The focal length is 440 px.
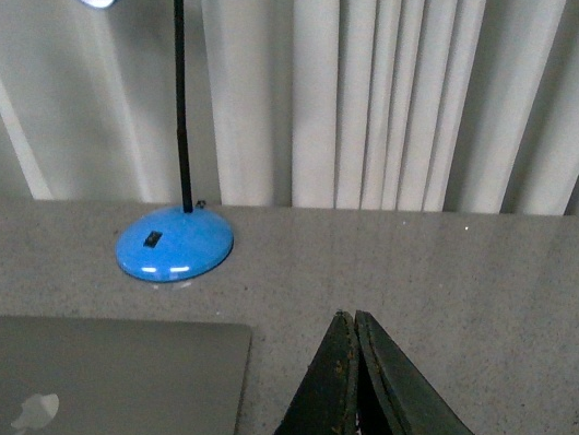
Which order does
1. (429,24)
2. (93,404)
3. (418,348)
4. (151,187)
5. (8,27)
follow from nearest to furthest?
1. (93,404)
2. (418,348)
3. (429,24)
4. (8,27)
5. (151,187)

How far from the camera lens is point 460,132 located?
1.864 ft

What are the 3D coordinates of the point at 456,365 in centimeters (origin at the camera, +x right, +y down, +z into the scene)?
(14.9, 13.2, 37.9)

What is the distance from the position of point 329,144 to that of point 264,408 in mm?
330

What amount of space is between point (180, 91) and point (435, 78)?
0.286 m

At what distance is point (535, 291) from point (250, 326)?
31.1cm

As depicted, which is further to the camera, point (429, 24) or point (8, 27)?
point (8, 27)

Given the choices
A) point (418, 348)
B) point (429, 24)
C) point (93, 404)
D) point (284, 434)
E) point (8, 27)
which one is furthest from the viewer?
point (8, 27)

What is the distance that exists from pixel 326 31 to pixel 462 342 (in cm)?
35.0

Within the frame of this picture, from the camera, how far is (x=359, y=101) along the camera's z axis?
1.700 feet

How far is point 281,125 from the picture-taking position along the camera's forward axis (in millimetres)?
582

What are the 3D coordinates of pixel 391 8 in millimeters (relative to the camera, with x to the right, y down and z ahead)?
(108, -220, 457)

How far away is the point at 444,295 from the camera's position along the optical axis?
45.7 centimetres

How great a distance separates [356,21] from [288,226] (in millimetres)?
257

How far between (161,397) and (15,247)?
323mm

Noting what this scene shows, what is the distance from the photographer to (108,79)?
0.548 metres

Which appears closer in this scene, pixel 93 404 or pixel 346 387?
pixel 346 387

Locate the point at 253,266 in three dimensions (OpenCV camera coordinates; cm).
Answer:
(-4.1, 5.6, 50.4)

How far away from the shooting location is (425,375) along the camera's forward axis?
372 mm

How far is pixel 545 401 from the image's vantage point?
346 millimetres

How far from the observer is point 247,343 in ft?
1.289

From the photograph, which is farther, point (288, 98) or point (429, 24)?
point (288, 98)

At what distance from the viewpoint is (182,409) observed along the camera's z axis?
0.337 metres
